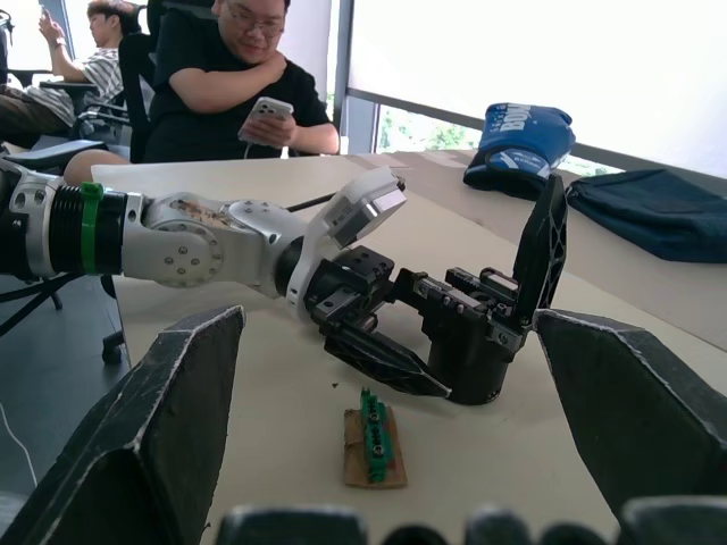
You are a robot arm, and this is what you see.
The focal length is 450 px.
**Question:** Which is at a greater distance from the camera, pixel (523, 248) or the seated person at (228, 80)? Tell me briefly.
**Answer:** That would be the seated person at (228, 80).

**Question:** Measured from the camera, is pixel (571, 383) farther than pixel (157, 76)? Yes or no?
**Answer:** No.

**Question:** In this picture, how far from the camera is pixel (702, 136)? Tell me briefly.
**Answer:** I'd say 796 mm.

